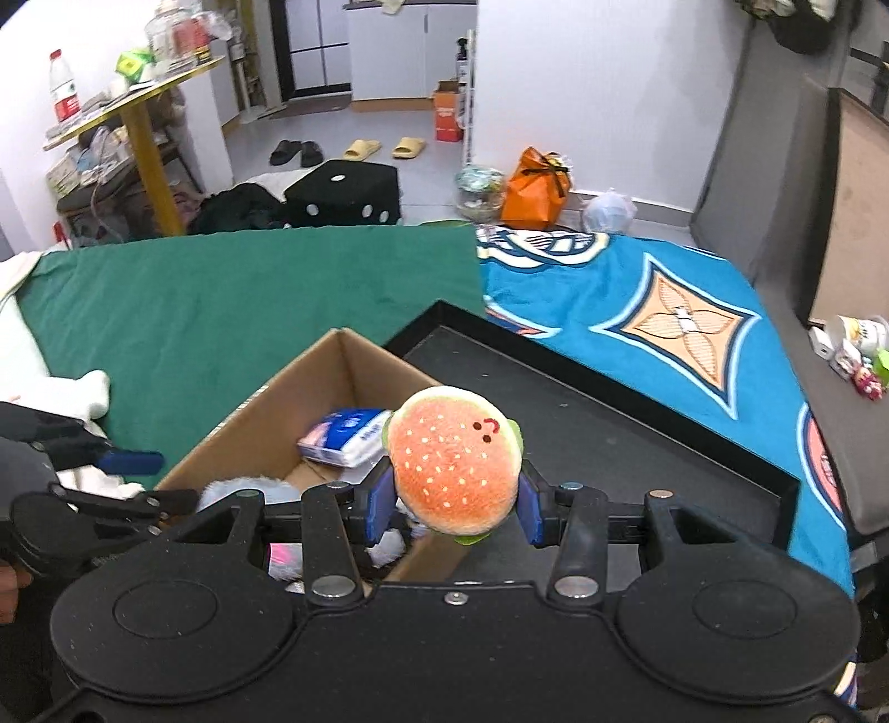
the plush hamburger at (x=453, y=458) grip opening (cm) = 4.2
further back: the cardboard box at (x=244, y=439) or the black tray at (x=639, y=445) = black tray
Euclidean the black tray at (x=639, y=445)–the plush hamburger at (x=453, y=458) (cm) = 27.8
